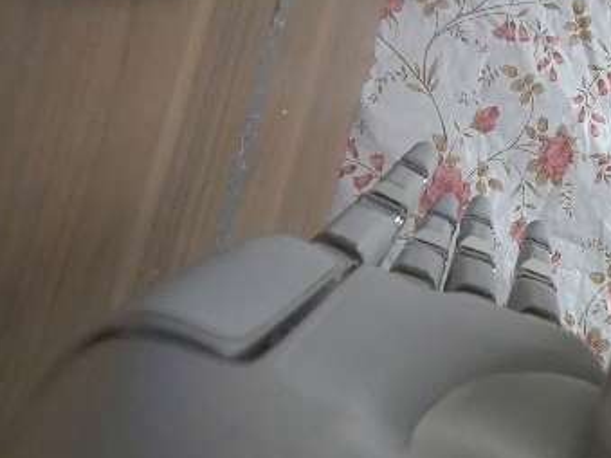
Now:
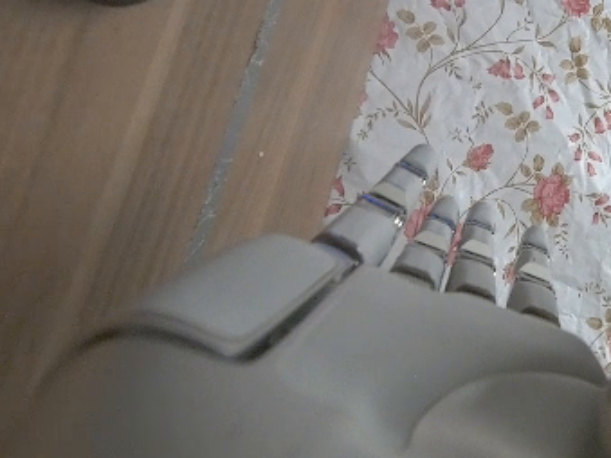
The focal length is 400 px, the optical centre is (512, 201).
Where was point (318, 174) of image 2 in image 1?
[333, 135]
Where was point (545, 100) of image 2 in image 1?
[549, 62]
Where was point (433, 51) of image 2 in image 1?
[439, 14]
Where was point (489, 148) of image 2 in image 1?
[494, 111]
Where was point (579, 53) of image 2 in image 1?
[582, 14]
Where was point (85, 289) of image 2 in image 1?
[149, 224]
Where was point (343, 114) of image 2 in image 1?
[354, 78]
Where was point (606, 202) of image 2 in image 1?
[609, 163]
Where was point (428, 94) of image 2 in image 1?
[435, 58]
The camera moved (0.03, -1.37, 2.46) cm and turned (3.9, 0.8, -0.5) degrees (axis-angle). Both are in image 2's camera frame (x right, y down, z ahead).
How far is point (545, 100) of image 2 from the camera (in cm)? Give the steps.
In image 1: (549, 62)
Lens distortion: small, but non-square pixels can throw off triangulation
Depth by eye ≈ 59.6 cm
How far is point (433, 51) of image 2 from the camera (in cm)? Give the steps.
In image 1: (439, 14)
Lens distortion: small, but non-square pixels can throw off triangulation
Depth by eye ≈ 56.6 cm
